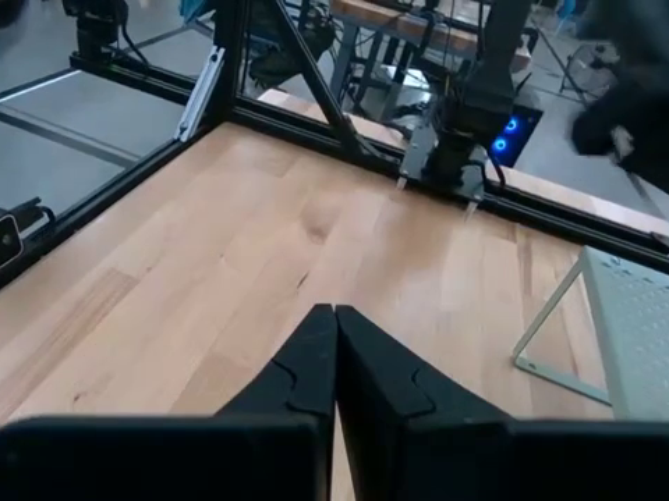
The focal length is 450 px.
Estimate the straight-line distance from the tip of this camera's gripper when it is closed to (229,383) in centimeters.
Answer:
27.8

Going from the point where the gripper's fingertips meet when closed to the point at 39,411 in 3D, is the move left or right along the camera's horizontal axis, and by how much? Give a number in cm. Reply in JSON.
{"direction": "left", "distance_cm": 20.8}

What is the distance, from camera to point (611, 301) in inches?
13.47

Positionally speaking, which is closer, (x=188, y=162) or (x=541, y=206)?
(x=188, y=162)

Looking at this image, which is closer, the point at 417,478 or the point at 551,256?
the point at 417,478

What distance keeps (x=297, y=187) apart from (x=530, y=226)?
0.35 meters

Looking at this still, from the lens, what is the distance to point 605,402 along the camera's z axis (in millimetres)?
453

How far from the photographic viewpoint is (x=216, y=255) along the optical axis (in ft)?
1.54

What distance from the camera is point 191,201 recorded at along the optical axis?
529 millimetres

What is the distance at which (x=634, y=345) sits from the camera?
12.22 inches

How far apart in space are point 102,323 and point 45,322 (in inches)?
1.76

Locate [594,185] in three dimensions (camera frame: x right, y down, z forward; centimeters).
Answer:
(164.2, -41.3, 301.0)

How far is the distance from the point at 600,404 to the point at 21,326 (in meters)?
0.52

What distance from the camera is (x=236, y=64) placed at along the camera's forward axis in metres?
0.66

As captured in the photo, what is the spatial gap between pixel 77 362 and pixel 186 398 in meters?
0.09

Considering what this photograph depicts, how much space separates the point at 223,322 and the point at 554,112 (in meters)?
4.35

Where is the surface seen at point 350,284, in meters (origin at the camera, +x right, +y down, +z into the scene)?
(0.016, 0.036, 0.489)

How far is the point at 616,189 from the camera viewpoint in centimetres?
304.0

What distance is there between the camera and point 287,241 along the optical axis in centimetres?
51.8

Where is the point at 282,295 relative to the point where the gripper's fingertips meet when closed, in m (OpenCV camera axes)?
(-0.054, 0.027, 0.340)

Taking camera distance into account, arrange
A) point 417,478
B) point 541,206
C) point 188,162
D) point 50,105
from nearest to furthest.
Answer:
point 417,478
point 188,162
point 541,206
point 50,105

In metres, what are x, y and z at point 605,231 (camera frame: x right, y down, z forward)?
(0.402, -0.028, 0.709)

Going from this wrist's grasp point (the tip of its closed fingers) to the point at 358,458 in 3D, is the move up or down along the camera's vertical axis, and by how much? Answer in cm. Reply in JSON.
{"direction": "down", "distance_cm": 2.0}

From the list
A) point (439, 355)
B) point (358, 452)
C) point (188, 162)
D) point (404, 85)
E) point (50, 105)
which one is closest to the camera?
point (358, 452)

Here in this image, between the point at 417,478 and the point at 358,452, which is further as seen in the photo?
the point at 358,452

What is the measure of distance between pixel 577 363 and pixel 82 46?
2.715 ft

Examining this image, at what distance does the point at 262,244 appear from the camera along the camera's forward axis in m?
0.50
